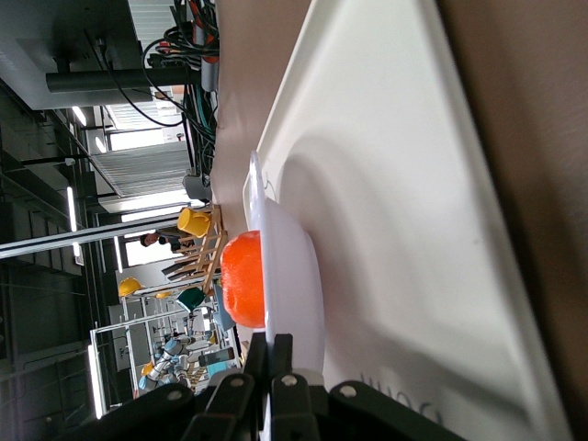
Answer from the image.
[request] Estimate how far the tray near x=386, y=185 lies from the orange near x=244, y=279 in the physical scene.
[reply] ~0.124 metres
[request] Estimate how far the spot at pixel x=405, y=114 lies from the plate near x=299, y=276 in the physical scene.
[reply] ~0.099 metres
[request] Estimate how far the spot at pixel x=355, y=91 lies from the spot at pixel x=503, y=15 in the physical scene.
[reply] ~0.073 metres
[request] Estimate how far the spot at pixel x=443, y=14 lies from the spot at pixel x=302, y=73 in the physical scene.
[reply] ~0.108 metres
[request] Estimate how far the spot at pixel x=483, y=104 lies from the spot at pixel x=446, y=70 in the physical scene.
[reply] ~0.014 metres
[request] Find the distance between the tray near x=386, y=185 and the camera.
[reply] ~0.145 metres
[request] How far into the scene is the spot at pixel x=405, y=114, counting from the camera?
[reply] ~0.124 metres
